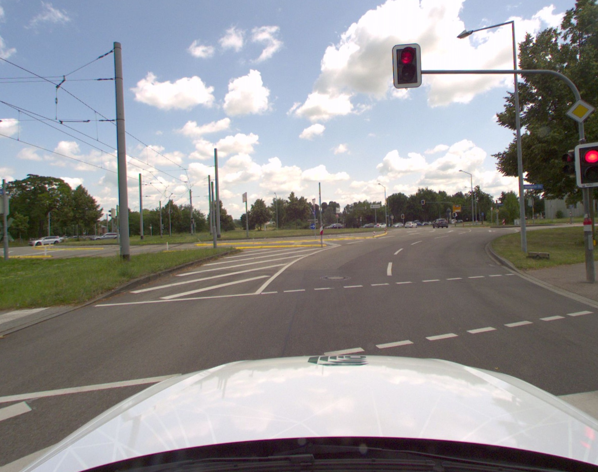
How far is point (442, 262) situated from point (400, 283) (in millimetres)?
4729

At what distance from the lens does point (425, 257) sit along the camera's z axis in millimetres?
14290

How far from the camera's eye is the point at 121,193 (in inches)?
567

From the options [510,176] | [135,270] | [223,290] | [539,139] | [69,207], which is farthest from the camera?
[69,207]

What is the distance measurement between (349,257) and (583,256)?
27.8 ft

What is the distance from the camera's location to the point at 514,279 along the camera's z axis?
8.68 meters

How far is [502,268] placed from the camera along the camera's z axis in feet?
34.8

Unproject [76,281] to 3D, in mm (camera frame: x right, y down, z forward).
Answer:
(-5275, 1052, 9165)

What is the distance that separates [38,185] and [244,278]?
268ft

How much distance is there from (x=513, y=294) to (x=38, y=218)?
8590cm

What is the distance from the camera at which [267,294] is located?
770 cm

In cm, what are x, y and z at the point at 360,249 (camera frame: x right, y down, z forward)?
(332, 68, 1827)

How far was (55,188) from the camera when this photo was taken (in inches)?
3057

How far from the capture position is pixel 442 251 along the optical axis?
1627 cm

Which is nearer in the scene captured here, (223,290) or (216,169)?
(223,290)

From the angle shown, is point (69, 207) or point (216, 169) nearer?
point (216, 169)

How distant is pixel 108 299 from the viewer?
7840 mm

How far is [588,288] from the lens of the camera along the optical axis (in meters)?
7.08

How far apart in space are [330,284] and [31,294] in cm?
633

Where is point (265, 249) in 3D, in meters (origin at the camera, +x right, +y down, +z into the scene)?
(-1.71, 0.71, 19.78)

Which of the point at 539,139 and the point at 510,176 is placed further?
the point at 510,176

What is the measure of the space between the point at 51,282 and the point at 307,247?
12.7 m

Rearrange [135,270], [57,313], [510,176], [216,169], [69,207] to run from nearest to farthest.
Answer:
1. [57,313]
2. [135,270]
3. [510,176]
4. [216,169]
5. [69,207]
